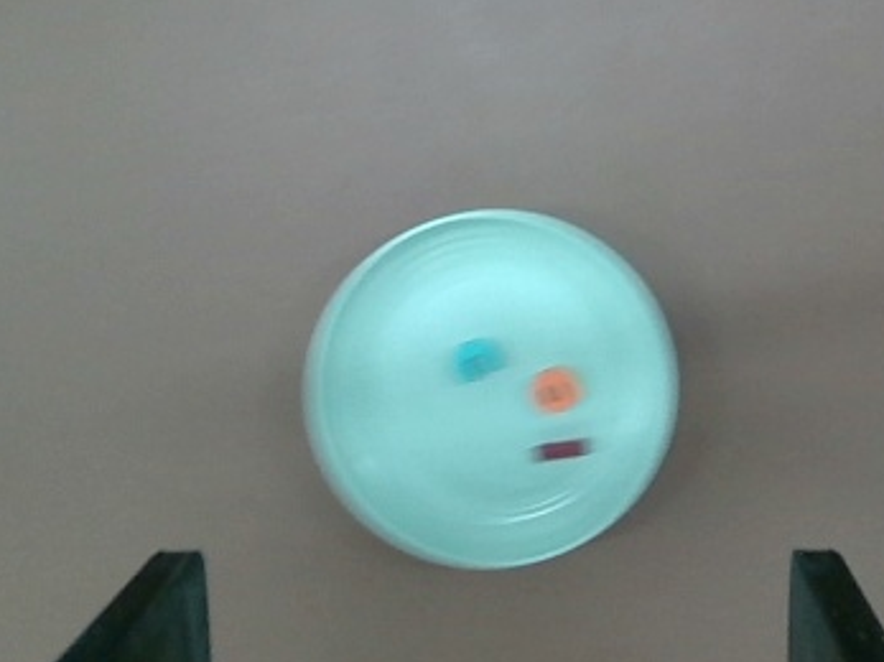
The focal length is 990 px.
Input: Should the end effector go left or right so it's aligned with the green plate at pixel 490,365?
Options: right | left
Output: left
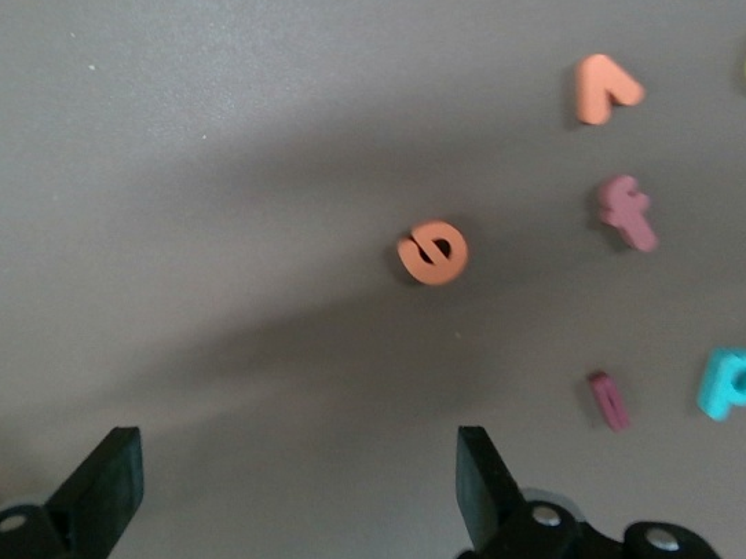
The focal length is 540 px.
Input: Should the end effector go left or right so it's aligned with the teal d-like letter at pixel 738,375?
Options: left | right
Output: right
